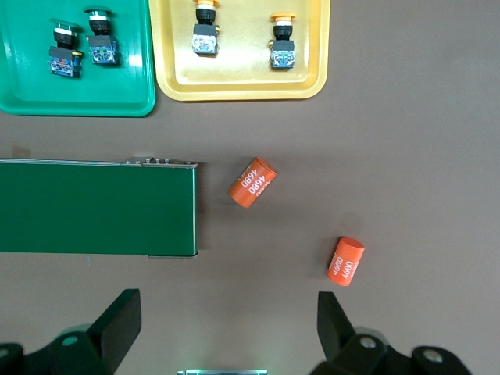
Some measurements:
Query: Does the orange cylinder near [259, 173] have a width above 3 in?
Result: nope
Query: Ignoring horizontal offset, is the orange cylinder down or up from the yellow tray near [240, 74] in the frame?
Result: down
